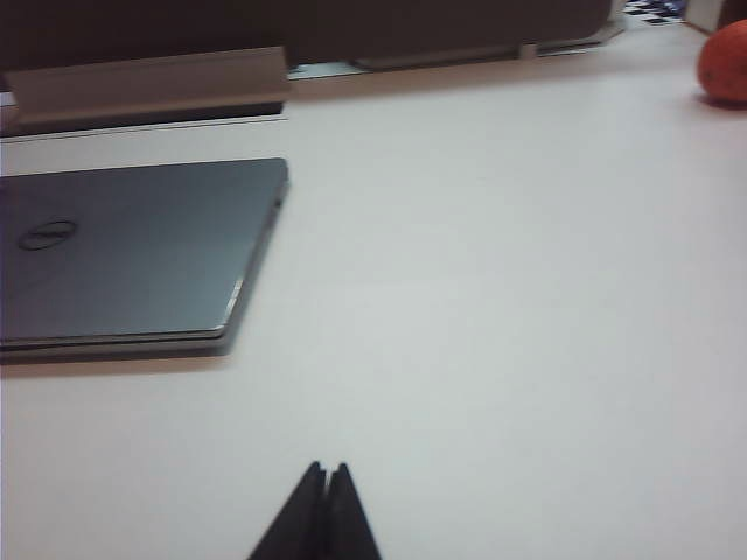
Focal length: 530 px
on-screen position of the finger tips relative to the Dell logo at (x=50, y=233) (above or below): below
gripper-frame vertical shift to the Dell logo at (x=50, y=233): down: 3.8 inches
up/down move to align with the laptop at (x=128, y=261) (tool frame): down: 3.8 inches
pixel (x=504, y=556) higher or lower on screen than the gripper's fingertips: lower
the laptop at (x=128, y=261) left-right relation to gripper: left
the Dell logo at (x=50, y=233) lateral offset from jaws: left: 9.5 inches
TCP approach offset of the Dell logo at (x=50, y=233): 11.3 inches
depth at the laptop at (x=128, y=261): 14.1 inches
